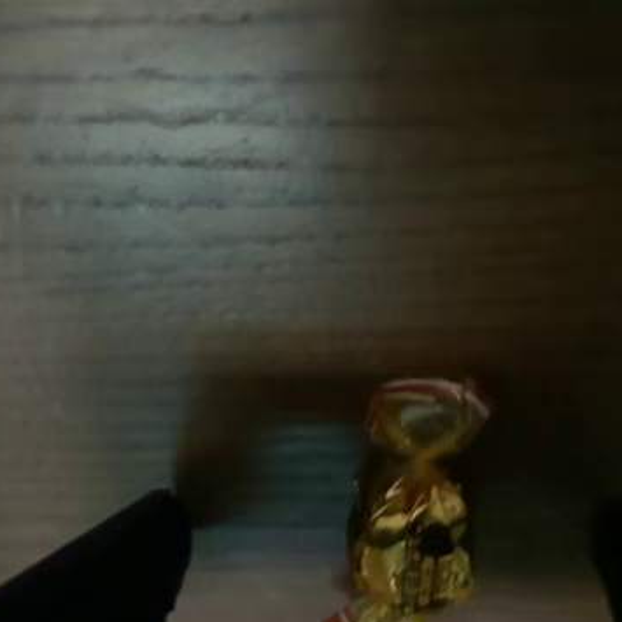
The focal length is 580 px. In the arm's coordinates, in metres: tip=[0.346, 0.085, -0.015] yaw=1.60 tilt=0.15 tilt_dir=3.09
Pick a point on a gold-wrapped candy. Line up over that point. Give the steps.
Gold-wrapped candy: pixel (416, 508)
Where the gripper would land: (400, 497)
Error right in the image ≈ 0.002 m
Error up in the image ≈ 0.009 m
Image right, in the arm's axes = (cos(yaw), sin(yaw)) = (cos(1.60), sin(1.60)) = (-0.029, 1.000)
Image up, in the arm's axes = (-sin(yaw), cos(yaw)) = (-1.000, -0.029)
Move = error right × image right + error up × image up = 0.002 × (-0.029, 1.000) + 0.009 × (-1.000, -0.029) = (-0.009, 0.002) m
New position = tip + move = (0.346, 0.085) + (-0.009, 0.002) = (0.337, 0.087) m
Length of the move = √((-0.009)² + 0.002²) = 0.009 m
Lined up already (within 0.02 m)? 0.009 < 0.02, so yes
